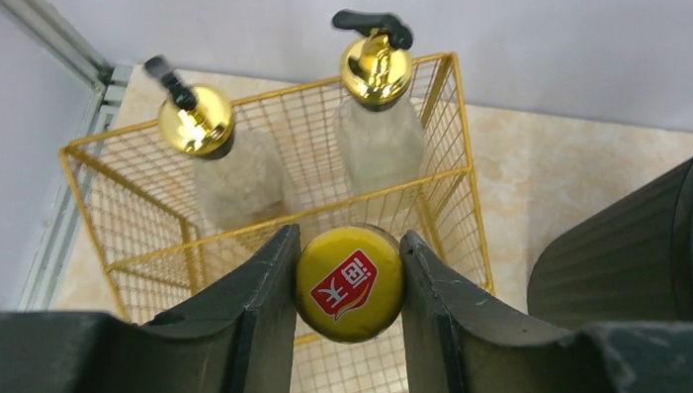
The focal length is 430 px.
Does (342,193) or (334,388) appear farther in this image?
(342,193)

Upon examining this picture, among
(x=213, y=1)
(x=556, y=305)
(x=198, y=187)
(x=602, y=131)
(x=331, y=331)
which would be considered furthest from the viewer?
(x=602, y=131)

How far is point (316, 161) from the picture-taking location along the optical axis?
502 millimetres

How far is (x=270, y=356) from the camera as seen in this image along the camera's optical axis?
9.4 centimetres

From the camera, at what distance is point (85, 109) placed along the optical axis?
55.9 cm

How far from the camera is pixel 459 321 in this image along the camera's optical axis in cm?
7.4

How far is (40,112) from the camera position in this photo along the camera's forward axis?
0.498m

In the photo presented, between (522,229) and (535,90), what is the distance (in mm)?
158

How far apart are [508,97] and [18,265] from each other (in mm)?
614

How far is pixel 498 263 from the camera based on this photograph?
0.470m

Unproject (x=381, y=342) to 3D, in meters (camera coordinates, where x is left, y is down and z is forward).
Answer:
(-0.036, 0.152, 0.451)

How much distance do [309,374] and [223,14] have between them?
1.256ft

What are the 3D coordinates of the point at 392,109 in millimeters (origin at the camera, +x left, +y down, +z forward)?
(-25, -47, 231)

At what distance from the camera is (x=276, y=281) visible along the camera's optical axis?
0.327ft

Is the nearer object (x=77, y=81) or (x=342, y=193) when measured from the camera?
(x=342, y=193)

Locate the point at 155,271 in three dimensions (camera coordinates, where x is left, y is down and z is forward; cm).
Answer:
(16.0, 6.3, 35.8)

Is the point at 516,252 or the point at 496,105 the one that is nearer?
the point at 516,252

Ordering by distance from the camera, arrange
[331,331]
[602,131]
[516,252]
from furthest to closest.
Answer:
[602,131], [516,252], [331,331]

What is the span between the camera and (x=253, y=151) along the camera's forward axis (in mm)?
244

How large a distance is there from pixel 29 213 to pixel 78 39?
0.714ft

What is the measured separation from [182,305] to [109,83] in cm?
58.4

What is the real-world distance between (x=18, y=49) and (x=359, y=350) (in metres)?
0.488

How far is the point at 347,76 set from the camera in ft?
0.681
